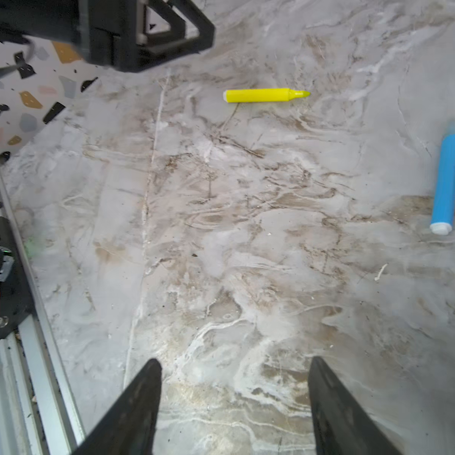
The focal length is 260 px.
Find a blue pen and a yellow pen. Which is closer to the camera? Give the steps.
Blue pen: at (443, 207), depth: about 22.5 cm
Yellow pen: at (254, 95), depth: about 35.8 cm
Compare the depths: 22.5 < 35.8
Closer: blue pen
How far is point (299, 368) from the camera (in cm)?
22.1
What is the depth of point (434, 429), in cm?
18.2
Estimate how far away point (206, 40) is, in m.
0.210
